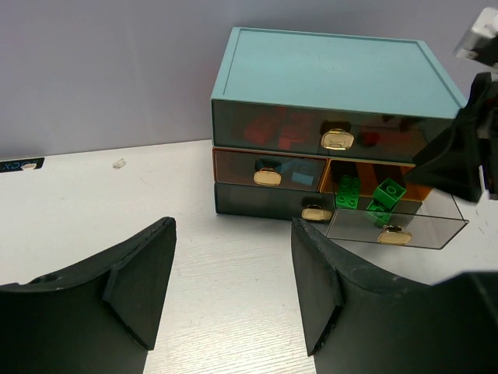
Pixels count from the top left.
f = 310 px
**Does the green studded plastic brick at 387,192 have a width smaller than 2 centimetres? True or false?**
False

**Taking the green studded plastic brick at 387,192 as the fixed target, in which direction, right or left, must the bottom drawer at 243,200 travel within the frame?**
right

